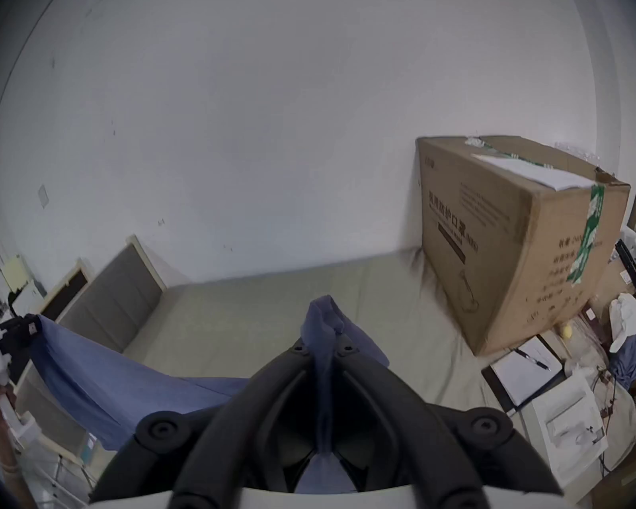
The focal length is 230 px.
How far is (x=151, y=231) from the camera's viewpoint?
3.345 feet

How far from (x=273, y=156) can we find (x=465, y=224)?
27.97 inches

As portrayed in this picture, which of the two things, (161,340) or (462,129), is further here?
(161,340)

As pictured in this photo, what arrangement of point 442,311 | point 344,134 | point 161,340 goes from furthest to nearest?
1. point 161,340
2. point 344,134
3. point 442,311

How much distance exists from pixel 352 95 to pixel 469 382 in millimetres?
987

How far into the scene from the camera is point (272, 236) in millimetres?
1013

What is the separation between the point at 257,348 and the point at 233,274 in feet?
1.70

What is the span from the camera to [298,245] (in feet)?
3.40

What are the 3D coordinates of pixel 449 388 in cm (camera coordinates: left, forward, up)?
(-34.7, 47.5, -36.4)

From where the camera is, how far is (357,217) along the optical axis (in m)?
0.95

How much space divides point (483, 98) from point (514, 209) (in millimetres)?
693

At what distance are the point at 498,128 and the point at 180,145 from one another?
1382 millimetres

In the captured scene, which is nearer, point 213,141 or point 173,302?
point 213,141

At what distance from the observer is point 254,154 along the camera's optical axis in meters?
0.81

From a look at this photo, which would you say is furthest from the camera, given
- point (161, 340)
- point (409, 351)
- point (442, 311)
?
point (161, 340)

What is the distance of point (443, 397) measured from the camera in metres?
0.46

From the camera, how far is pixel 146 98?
0.64 m

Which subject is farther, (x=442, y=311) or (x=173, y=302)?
(x=173, y=302)

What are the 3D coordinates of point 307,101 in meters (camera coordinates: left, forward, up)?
(0.038, 0.693, 0.549)

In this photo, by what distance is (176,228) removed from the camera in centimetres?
100.8

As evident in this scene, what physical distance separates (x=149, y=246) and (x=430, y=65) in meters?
1.62

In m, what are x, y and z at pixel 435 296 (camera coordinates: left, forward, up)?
(-0.428, 0.749, -0.159)

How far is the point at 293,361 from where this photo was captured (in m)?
0.09
